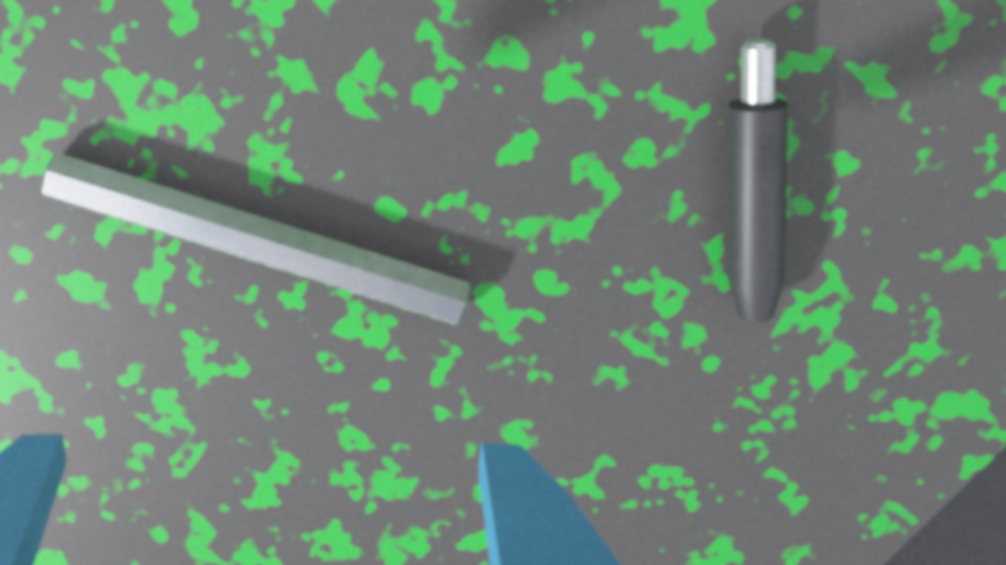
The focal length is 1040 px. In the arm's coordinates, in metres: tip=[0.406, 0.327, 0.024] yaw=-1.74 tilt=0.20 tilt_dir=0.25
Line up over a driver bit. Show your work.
Driver bit: pixel (255, 239)
Going straight down, the gripper lands at: (315, 298)
Gap right in the picture ≈ -0.011 m
Gap up in the picture ≈ 0.014 m
Picture right, in the arm's axes = (cos(yaw), sin(yaw)) = (cos(-1.74), sin(-1.74)) = (-0.168, -0.986)
Picture up, in the arm's axes = (-sin(yaw), cos(yaw)) = (0.986, -0.168)
Move = gap right × picture right + gap up × picture up = -0.011 × (-0.168, -0.986) + 0.014 × (0.986, -0.168) = (0.016, 0.008) m
New position = tip + move = (0.406, 0.327) + (0.016, 0.008) = (0.422, 0.335) m
Distance to move = √(0.016² + 0.008²) = 0.018 m
Lined up already (within 0.02 m)? 0.018 < 0.02, so yes
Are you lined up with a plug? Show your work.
Plug: pixel (757, 185)
Going straight down, the gripper lands at: (315, 298)
Gap right in the picture ≈ 0.077 m
Gap up in the picture ≈ 0.030 m
Picture right, in the arm's axes = (cos(yaw), sin(yaw)) = (cos(-1.74), sin(-1.74)) = (-0.168, -0.986)
Picture up, in the arm's axes = (-sin(yaw), cos(yaw)) = (0.986, -0.168)
Move = gap right × picture right + gap up × picture up = 0.077 × (-0.168, -0.986) + 0.030 × (0.986, -0.168) = (0.017, -0.081) m
New position = tip + move = (0.406, 0.327) + (0.017, -0.081) = (0.423, 0.246) m
Distance to move = √(0.017² + (-0.081)²) = 0.083 m
Lined up (within 0.02 m)? 0.083 ≥ 0.02, so no
